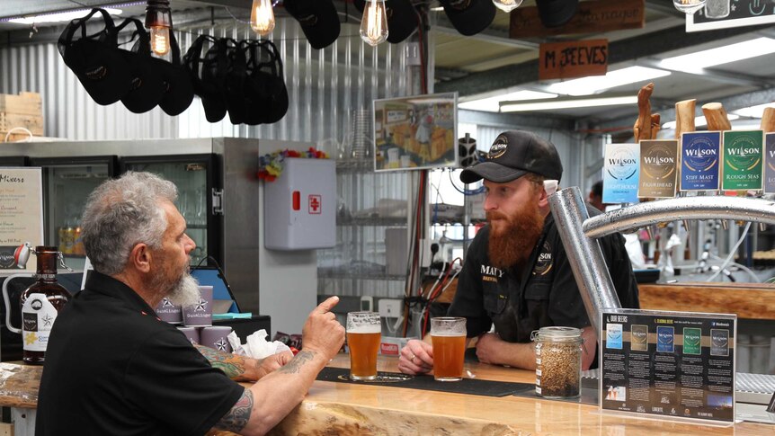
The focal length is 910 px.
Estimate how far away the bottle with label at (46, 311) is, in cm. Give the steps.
Edges: (59, 252), (25, 363)
Actual size ~ 36.3 cm
Size in pixels = sqrt((59 - 25)**2 + (363 - 252)**2) = 116 px
Distance = focal length * actual size / size in pixels = 910 * 36.3 / 116 = 284.8 cm
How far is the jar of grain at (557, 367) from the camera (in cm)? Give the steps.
Edges: (557, 326), (557, 399)
Actual size ~ 17.1 cm
Size in pixels = 399 - 326 = 73 px
Distance = focal length * actual size / size in pixels = 910 * 17.1 / 73 = 213.2 cm
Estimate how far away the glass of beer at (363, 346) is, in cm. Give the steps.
Edges: (363, 311), (363, 381)
Actual size ~ 18.7 cm
Size in pixels = 381 - 311 = 70 px
Distance = focal length * actual size / size in pixels = 910 * 18.7 / 70 = 243.1 cm
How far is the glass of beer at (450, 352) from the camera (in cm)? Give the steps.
Edges: (447, 316), (447, 381)
Actual size ~ 17.4 cm
Size in pixels = 381 - 316 = 65 px
Distance = focal length * actual size / size in pixels = 910 * 17.4 / 65 = 243.6 cm
